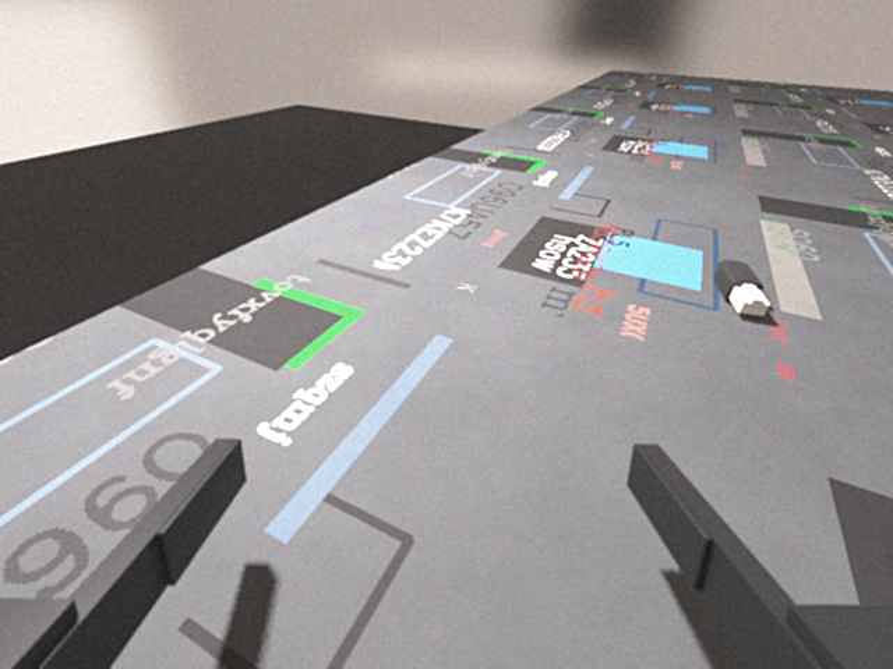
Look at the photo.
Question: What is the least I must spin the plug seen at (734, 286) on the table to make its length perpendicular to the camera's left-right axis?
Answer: about 11°

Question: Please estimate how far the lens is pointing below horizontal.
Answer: about 36°

